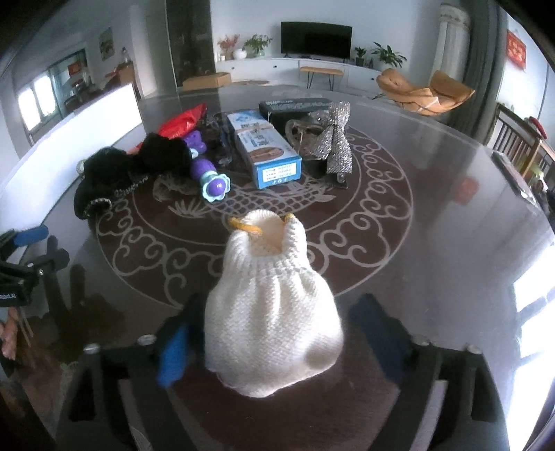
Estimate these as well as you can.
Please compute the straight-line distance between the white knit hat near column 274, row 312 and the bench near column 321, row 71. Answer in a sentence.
In the real scene, the white knit hat near column 274, row 312 and the bench near column 321, row 71 are separated by 274 centimetres, point to point.
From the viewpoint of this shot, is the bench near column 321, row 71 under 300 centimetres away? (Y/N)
Y
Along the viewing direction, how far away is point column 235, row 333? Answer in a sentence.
The distance from the camera to point column 235, row 333 is 8 centimetres.
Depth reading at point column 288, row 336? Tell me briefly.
Point column 288, row 336 is at a depth of 8 centimetres.
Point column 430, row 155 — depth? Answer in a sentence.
As far as I can tell, point column 430, row 155 is 27 centimetres from the camera.
